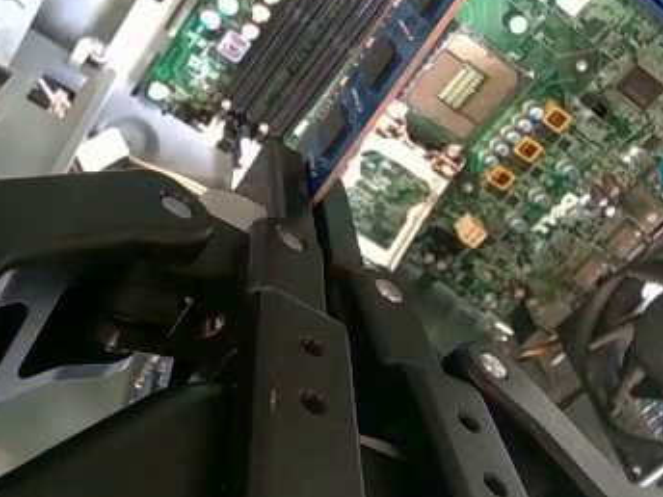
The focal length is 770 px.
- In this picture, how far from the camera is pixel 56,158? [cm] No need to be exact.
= 25
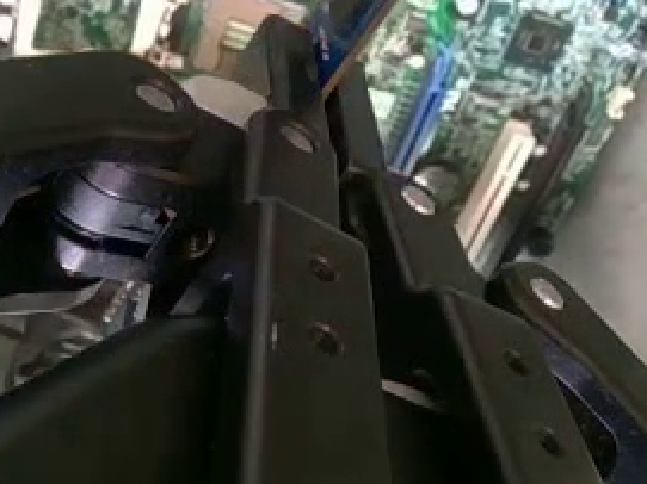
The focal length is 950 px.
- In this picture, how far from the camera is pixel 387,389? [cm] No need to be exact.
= 10
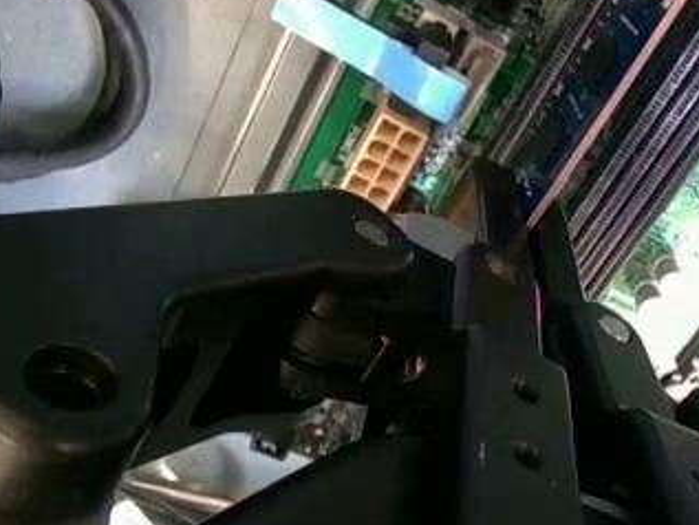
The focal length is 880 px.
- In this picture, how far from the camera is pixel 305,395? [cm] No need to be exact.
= 11
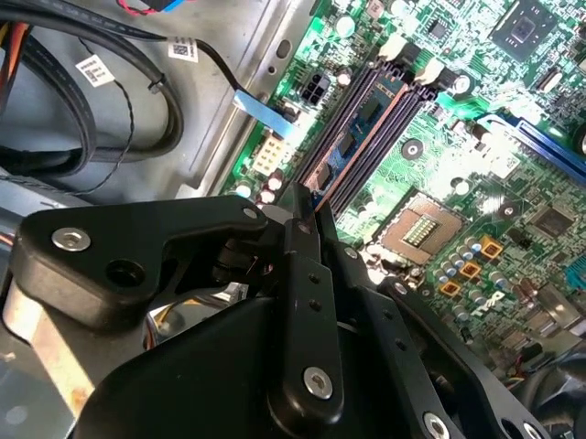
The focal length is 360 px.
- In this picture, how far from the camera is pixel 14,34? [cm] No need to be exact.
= 14
